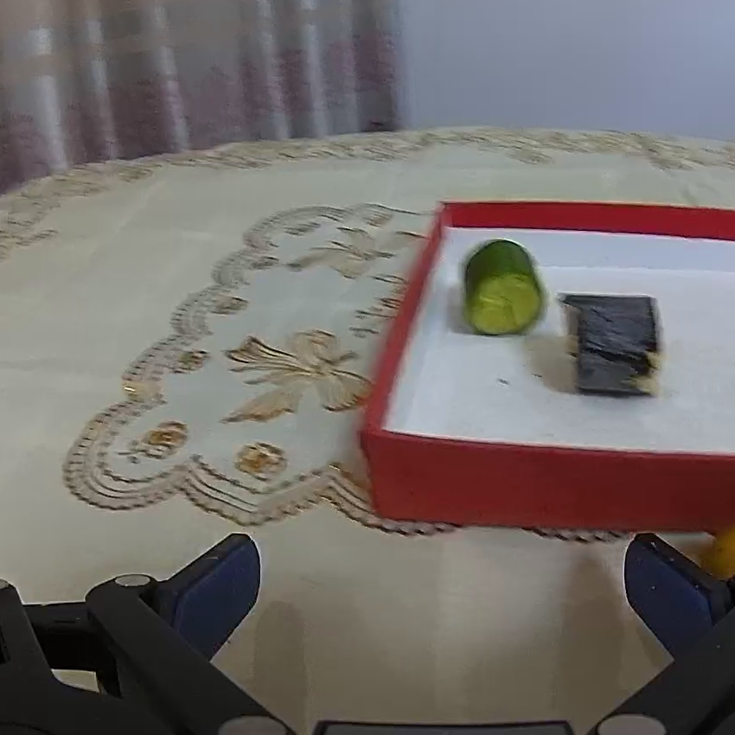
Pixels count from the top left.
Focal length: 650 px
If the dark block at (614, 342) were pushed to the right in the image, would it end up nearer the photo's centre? No
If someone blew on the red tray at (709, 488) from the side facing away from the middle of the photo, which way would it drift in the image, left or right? Left
